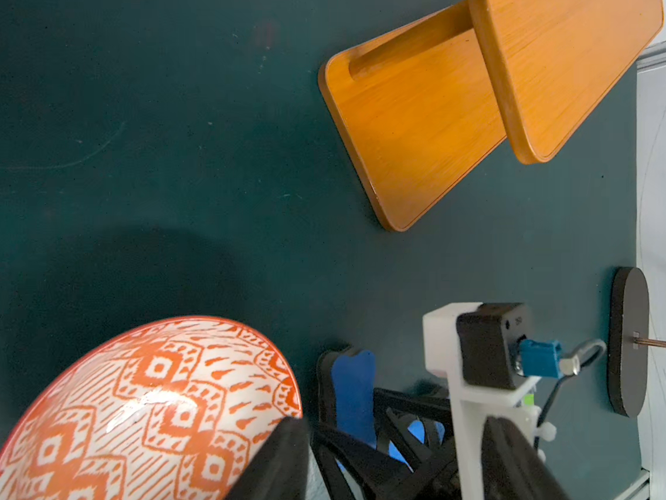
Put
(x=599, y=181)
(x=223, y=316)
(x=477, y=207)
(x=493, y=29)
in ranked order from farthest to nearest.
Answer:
(x=599, y=181) → (x=477, y=207) → (x=223, y=316) → (x=493, y=29)

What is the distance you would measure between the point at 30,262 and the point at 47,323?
1.04 inches

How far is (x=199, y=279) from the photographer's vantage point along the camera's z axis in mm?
238

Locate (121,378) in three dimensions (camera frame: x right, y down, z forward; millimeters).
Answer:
(-95, 55, 207)

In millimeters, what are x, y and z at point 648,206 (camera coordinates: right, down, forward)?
(578, -73, 634)

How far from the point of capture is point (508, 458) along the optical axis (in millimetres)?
77

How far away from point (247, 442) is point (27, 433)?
0.097m

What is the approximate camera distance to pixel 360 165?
28.9cm

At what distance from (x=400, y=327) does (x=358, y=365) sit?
0.060 metres

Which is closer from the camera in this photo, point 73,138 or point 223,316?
point 73,138

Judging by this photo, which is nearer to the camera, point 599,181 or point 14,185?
point 14,185

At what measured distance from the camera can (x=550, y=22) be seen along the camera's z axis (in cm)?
18.8

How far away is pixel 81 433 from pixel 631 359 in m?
0.673

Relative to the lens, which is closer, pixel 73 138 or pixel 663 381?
pixel 73 138

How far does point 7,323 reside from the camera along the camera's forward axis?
19.8 centimetres

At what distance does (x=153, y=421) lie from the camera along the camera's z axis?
0.723ft

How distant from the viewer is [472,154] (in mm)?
359

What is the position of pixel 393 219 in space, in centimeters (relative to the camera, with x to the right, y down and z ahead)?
(5.0, -2.4, 30.8)

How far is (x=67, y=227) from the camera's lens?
207mm

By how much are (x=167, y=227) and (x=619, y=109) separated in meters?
0.711

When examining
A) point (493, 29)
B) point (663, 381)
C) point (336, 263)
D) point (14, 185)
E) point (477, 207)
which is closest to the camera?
point (493, 29)

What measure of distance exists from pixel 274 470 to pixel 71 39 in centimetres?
21.4

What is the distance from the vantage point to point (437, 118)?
33.2 cm
